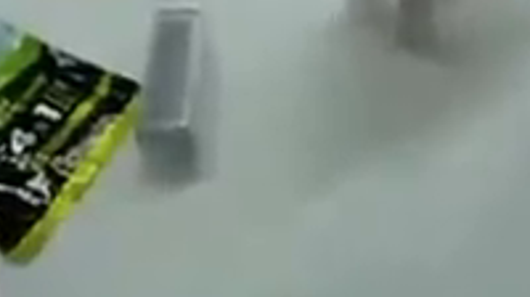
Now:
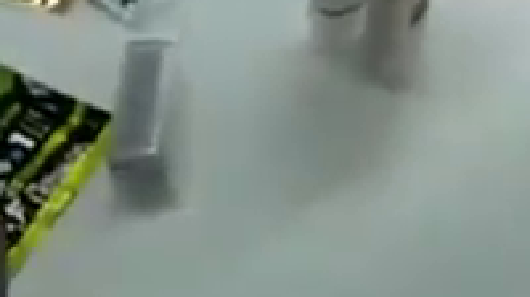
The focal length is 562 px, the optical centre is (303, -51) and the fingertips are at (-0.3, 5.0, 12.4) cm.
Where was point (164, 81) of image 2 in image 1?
[194, 51]
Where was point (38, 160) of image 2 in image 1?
[64, 132]
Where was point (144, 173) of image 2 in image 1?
[172, 145]
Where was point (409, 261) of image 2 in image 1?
[442, 236]
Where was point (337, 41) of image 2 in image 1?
[371, 8]
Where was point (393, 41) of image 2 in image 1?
[428, 7]
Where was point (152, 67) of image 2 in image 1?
[181, 37]
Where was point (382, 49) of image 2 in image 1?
[417, 15]
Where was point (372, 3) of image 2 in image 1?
out of view
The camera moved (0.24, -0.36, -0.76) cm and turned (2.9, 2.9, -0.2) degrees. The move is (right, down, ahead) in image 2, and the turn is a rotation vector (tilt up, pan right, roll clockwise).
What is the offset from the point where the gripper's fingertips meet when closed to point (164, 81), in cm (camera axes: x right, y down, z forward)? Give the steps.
Match in image 1: (194, 51)
Lens distortion: small
Corrected for the turn = (194, 51) rotated by (-2.9, -2.9, 0.2) degrees = (162, 82)
Parallax in x = 162 − 164 = -2 px, too small to triangulate
Depth by eye ≈ 28.2 cm
Right of the camera ≈ -7.3 cm
Down from the camera ≈ 6.9 cm
Offset = (right, down, depth) − fingertips = (-7.3, 6.9, 28.2) − (-0.3, 5.0, 12.4) = (-7.0, 1.9, 15.8) cm
If I closed now, would that point be between the fingertips? no
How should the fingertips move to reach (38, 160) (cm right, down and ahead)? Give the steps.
Match in image 1: (64, 132)
Lens distortion: too large to triangulate
Depth by eye ≈ 25.7 cm
Right of the camera ≈ -13.9 cm
Down from the camera ≈ 11.1 cm
Offset = (right, down, depth) − fingertips = (-13.9, 11.1, 25.7) − (-0.3, 5.0, 12.4) = (-13.6, 6.1, 13.3) cm
If I closed now, would that point be between the fingertips? no
